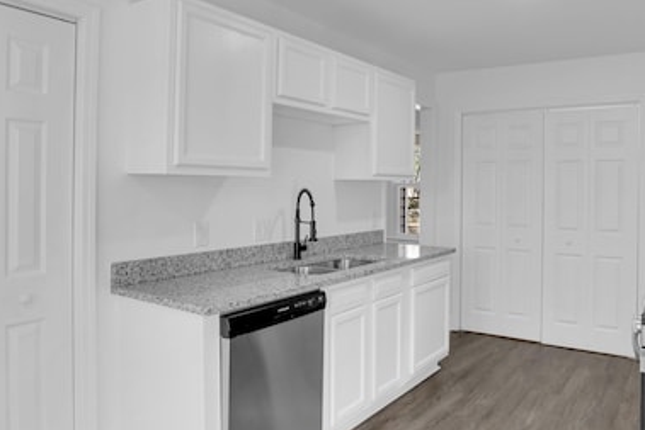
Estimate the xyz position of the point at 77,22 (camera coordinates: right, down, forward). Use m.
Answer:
(-1.02, -0.81, 2.37)

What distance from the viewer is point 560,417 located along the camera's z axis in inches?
128

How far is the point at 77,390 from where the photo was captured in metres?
2.45

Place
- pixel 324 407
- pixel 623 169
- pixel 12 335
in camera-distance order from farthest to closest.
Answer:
pixel 623 169
pixel 324 407
pixel 12 335

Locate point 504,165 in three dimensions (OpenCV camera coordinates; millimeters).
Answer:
(1632, -444, 4852)

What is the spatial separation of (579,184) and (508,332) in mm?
1447

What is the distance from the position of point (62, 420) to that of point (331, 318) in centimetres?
123

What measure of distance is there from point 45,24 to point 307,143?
1.71 meters

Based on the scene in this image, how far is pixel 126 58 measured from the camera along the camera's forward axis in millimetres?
2488

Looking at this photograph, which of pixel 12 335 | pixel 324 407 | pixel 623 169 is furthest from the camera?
pixel 623 169

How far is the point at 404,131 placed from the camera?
155 inches

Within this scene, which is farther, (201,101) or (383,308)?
(383,308)

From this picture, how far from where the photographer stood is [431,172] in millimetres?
5204

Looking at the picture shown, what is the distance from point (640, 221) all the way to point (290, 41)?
3.12m

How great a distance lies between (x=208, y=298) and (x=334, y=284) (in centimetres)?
72

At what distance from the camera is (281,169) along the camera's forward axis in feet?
11.3

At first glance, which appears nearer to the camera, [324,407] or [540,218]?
[324,407]

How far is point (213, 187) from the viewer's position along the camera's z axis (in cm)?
296

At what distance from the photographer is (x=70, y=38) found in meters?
2.36

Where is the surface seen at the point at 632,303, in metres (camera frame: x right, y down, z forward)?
(2.46, 0.70, 4.30)

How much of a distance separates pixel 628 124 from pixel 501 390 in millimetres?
2330

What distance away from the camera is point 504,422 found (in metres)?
3.19
